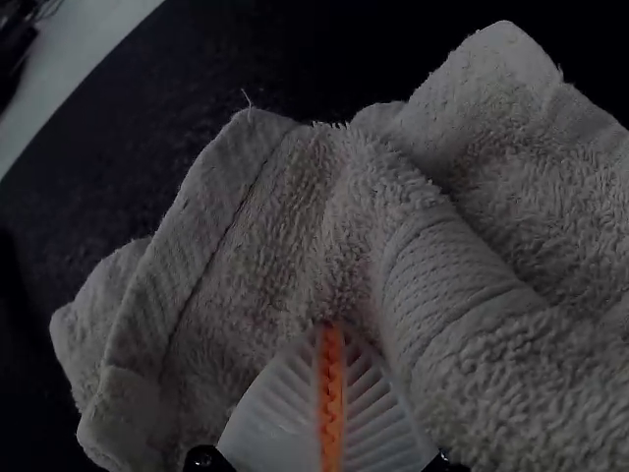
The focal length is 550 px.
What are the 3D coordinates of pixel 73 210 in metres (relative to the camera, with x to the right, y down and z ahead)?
(-0.122, -0.017, 0.240)

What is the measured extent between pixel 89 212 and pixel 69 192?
3.8cm

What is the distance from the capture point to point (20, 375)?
203 mm

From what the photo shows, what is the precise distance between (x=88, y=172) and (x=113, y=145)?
19 mm

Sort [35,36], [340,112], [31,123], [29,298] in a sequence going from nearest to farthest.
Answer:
[340,112] < [29,298] < [31,123] < [35,36]

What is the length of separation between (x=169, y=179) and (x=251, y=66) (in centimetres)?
5.7

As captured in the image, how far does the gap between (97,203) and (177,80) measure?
7.0 centimetres

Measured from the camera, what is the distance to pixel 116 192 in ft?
0.727

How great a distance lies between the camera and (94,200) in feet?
0.757

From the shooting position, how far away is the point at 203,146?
0.199m

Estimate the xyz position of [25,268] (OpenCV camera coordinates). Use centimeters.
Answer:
(-15.6, 1.2, 24.6)

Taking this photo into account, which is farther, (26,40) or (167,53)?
(26,40)

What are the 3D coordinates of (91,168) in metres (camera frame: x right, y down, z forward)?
(-0.116, -0.039, 0.250)

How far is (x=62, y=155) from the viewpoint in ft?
0.946

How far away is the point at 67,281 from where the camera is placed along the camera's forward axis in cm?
21.2

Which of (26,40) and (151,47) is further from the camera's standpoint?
(26,40)

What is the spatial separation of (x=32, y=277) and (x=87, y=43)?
0.928ft

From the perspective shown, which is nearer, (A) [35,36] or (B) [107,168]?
(B) [107,168]

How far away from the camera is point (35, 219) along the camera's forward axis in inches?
10.53

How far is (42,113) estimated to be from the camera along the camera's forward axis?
38.0 cm

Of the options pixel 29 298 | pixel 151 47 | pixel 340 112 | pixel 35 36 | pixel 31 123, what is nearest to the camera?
pixel 340 112

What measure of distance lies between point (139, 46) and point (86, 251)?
0.522ft

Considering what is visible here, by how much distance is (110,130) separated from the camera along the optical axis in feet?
0.853
